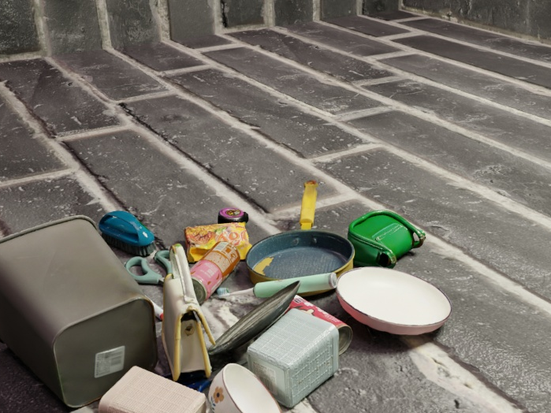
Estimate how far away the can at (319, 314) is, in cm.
114.4
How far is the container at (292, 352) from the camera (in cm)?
103.6
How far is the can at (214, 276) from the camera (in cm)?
128.6
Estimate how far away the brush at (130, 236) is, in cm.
141.7
